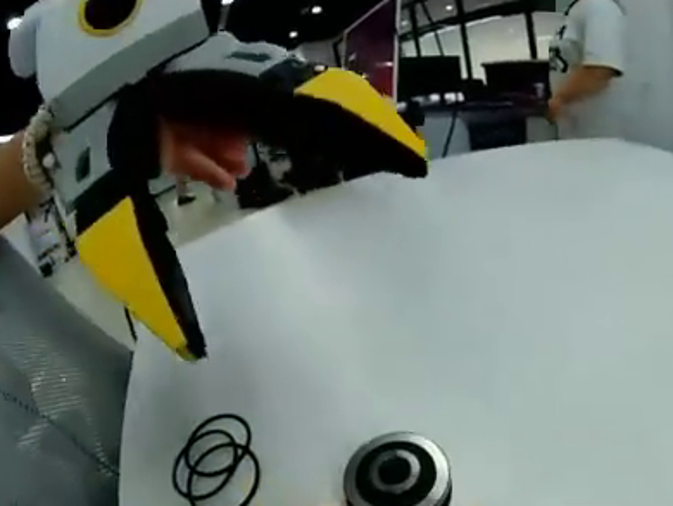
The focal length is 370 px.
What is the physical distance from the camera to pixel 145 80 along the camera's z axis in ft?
0.433

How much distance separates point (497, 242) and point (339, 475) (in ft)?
0.786

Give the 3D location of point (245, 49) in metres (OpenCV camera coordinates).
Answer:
(-0.042, -0.090, 0.139)

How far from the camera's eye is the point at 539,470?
0.113 metres

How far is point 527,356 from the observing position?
0.173 m

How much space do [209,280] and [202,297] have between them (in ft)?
0.119

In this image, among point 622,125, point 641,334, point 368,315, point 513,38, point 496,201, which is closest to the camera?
point 641,334

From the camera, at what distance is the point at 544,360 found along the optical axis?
0.167m

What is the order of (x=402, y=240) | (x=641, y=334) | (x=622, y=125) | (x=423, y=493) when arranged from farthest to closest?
(x=622, y=125), (x=402, y=240), (x=641, y=334), (x=423, y=493)

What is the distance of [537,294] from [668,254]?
0.509 ft

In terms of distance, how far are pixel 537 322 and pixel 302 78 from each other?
0.609 ft

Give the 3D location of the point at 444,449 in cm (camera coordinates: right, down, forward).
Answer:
(4.6, 8.5, 13.7)

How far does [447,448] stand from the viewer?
0.138 m

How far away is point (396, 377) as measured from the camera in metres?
0.187

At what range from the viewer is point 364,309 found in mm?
254

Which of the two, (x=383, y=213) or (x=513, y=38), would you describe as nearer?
(x=383, y=213)

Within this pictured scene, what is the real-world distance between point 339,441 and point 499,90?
2630 millimetres

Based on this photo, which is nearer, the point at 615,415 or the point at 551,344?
the point at 615,415

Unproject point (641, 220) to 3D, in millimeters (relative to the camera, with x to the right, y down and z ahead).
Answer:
(316, -55, 290)

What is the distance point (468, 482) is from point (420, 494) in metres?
0.030

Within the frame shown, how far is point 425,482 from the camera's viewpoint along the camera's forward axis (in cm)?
10.9

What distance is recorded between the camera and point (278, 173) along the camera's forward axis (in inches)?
126.43

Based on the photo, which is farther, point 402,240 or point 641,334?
point 402,240
